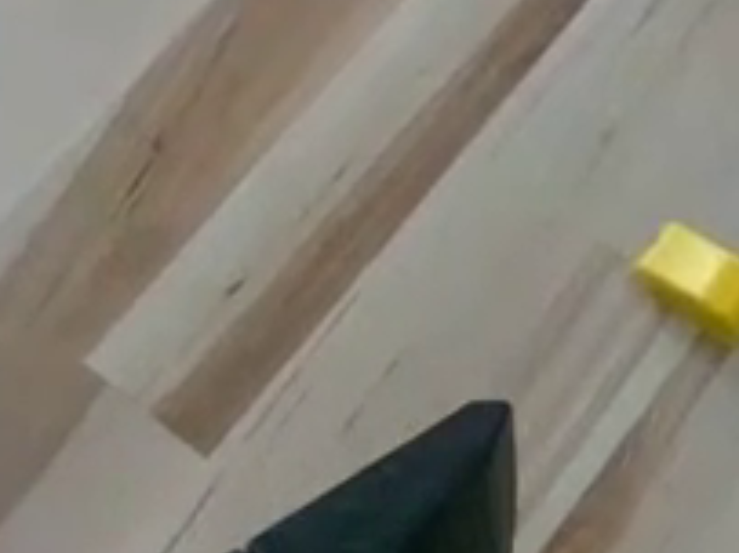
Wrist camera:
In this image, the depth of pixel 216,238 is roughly 14.0 in.
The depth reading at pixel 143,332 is 13.9 in.
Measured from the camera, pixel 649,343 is 13.2 in away.
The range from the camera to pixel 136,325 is 13.9 in.
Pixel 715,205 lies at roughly 13.5 in from the camera.
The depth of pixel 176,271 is 14.0 in.
